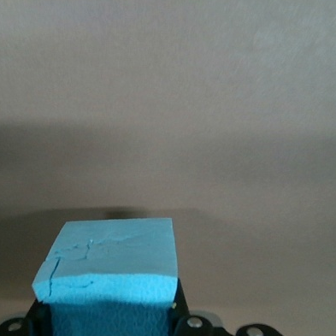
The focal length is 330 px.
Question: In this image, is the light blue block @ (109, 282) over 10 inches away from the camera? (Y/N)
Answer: N.

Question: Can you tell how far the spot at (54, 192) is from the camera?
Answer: I'd say 213 millimetres.

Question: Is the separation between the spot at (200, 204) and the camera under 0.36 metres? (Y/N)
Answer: Y.

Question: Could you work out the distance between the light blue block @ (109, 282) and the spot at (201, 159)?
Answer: Just about 114 millimetres.

